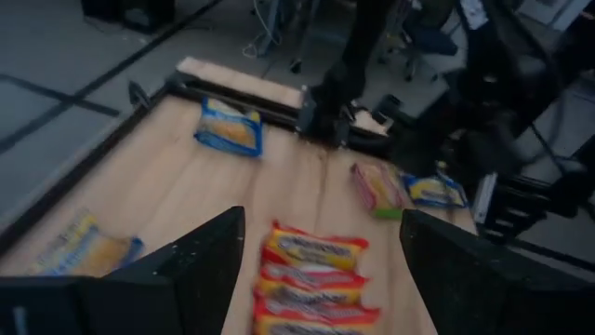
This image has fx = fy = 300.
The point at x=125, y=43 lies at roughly 2.6 meters from the camera.
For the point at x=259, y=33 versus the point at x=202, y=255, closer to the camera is the point at x=202, y=255.
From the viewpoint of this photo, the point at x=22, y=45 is 2.2 meters away.
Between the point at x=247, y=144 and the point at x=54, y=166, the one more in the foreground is the point at x=247, y=144.
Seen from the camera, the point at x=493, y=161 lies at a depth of 0.4 meters.
